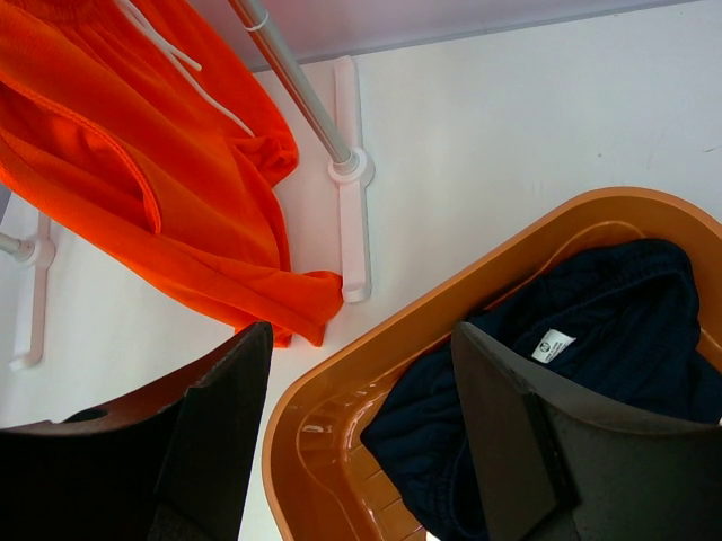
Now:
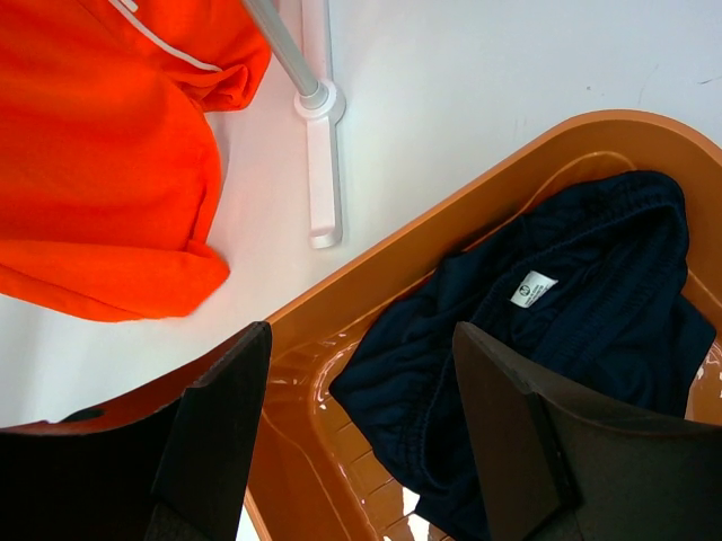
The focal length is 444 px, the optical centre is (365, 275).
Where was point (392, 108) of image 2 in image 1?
[417, 173]
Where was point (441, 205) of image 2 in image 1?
[467, 270]
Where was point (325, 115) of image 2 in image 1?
[356, 180]
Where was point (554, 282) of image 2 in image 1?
[572, 339]
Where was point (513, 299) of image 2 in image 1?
[534, 355]
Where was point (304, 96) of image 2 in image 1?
[337, 163]
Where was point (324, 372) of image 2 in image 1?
[355, 421]
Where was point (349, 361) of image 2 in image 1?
[379, 410]
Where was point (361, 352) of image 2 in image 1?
[391, 402]
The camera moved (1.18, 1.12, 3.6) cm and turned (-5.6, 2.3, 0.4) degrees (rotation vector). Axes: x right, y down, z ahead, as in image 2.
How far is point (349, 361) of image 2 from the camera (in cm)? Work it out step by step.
Same point in image 1: (379, 410)
Lens distortion: small
Without the rotation = (379, 410) rotated by (5.6, -2.3, -0.4) degrees = (362, 364)
Disparity in x = 362 − 349 = 13 px
Pixels from centre = 362 − 365 = -3 px
Depth = (focal length × move right − pixels from centre × move ahead) / disparity = (444 × 1.18 − (-3) × 3.6) / 13 = (523.92 − (-10.8)) / 13 = 534.72 / 13 = 41.1 cm
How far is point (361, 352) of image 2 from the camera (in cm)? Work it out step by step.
Same point in image 1: (391, 402)
Lens distortion: small
Without the rotation = (391, 402) rotated by (5.6, -2.3, -0.4) degrees = (373, 356)
Disparity in x = 373 − 361 = 12 px
Pixels from centre = 373 − 365 = 8 px
Depth = (focal length × move right − pixels from centre × move ahead) / disparity = (444 × 1.18 − 8 × 3.6) / 12 = (523.92 − 28.8) / 12 = 495.12 / 12 = 41.3 cm
